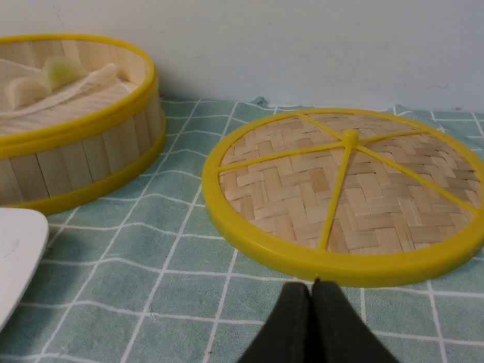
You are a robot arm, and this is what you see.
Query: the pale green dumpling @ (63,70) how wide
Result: 1.9 inches, roughly.
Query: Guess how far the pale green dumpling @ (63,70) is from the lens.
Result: I'd estimate 21.2 inches.
